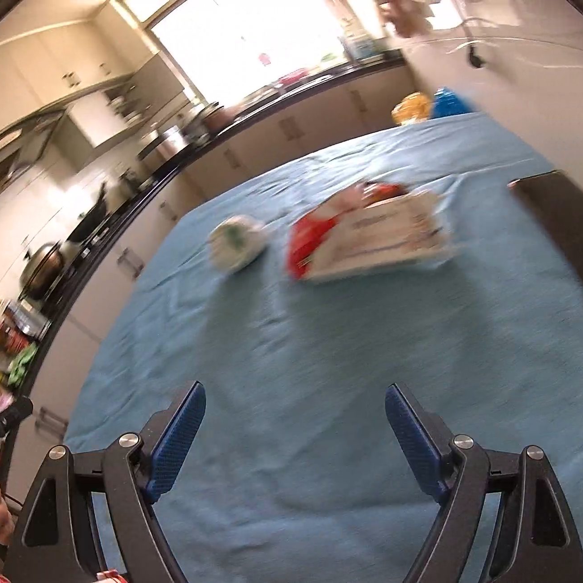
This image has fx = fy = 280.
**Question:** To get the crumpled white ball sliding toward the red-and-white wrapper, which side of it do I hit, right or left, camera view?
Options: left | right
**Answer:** left

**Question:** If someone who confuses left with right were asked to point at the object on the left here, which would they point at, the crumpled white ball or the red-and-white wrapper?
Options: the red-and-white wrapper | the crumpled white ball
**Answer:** the red-and-white wrapper

